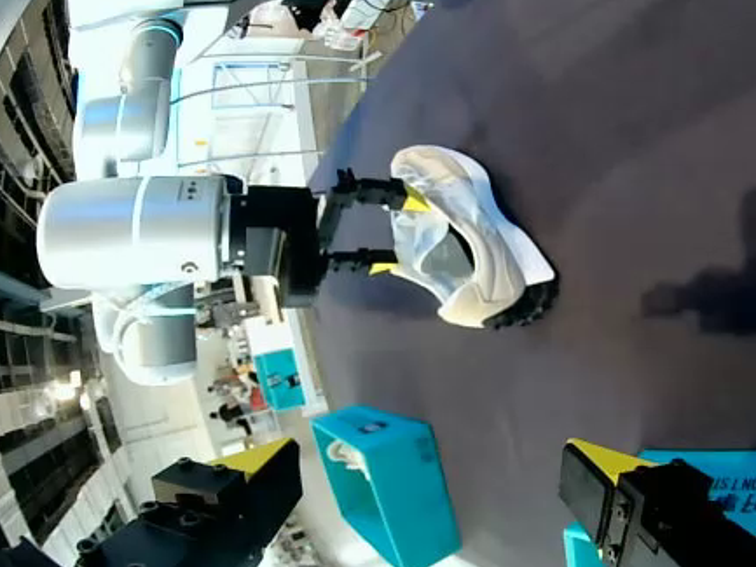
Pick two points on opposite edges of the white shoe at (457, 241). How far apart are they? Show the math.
Physical size ≈ 13.0 cm
Edge pixels: (405, 278), (500, 212)
Apparent size = √((500 − 405)² + (278 − 212)²) = 116 px
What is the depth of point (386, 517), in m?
0.573
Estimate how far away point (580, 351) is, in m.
0.367
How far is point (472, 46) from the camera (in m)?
0.393
